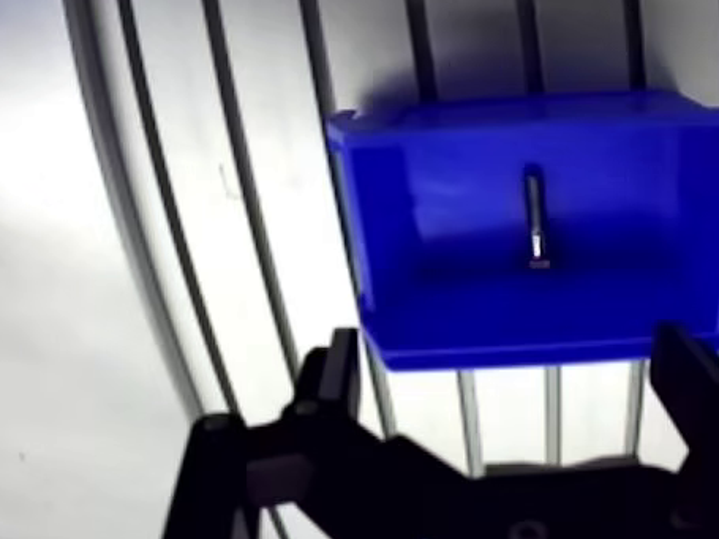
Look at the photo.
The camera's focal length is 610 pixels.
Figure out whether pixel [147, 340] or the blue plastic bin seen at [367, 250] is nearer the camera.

blue plastic bin seen at [367, 250]

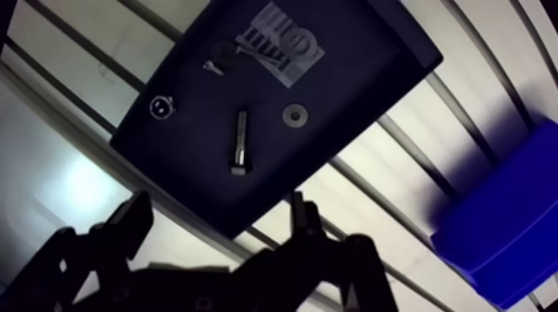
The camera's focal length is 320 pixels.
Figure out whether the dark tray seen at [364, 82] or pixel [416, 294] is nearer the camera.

dark tray seen at [364, 82]

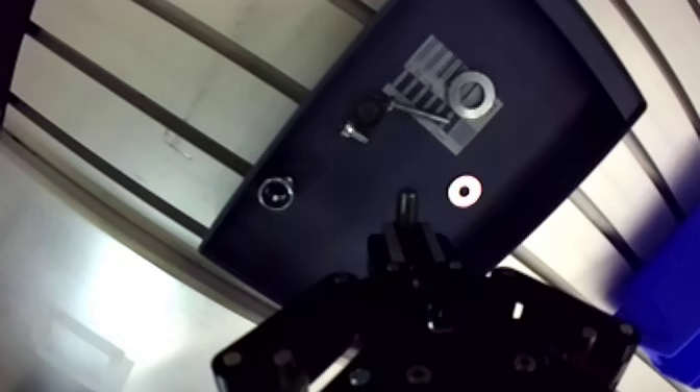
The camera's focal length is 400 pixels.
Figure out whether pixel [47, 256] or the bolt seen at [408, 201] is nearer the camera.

bolt seen at [408, 201]

